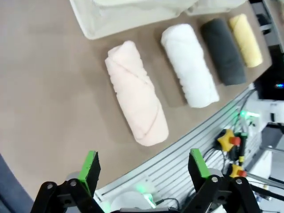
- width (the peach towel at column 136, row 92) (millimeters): 80
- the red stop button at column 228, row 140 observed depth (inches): 25.0
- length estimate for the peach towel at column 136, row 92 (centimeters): 21.0
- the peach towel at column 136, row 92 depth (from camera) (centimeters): 30.6
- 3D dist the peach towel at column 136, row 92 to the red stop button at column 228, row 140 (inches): 21.4
